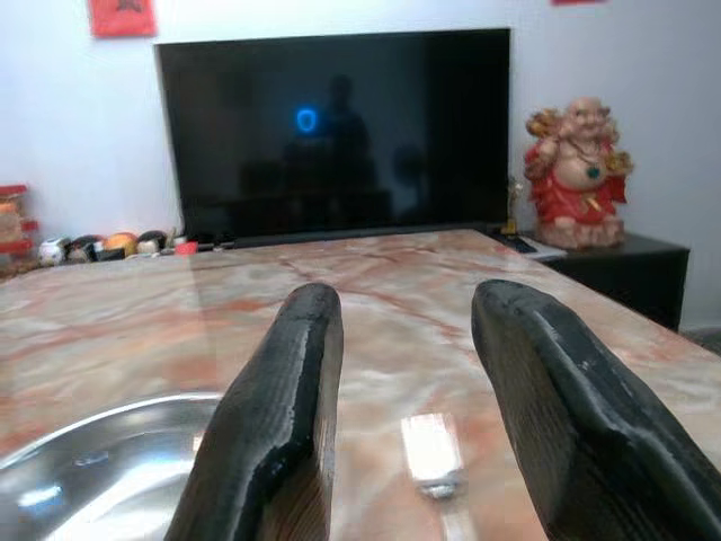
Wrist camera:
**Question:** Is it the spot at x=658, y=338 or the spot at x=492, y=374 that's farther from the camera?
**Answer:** It would be the spot at x=658, y=338.

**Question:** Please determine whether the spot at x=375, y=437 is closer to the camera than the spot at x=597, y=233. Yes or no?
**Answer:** Yes

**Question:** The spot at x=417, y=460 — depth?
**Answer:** Depth: 0.268 meters.

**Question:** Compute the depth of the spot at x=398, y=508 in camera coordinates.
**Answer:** It's 0.235 meters away.

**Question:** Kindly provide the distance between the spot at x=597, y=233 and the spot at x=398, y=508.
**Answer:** ~1.370 meters

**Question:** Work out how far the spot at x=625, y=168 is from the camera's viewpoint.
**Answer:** 1.373 meters, roughly.

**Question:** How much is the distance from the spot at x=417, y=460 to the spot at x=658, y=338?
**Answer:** That's roughly 0.276 meters.

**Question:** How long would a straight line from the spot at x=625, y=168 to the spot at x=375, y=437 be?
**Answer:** Just about 1.402 meters.

